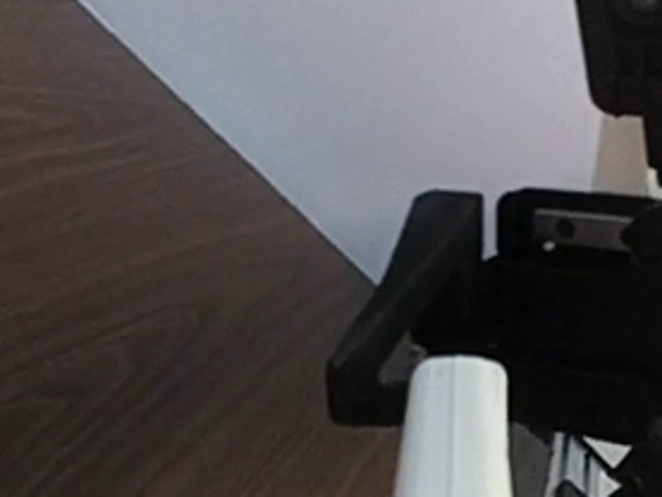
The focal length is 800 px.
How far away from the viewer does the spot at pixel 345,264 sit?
705 mm, roughly.
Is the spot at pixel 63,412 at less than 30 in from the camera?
Yep.
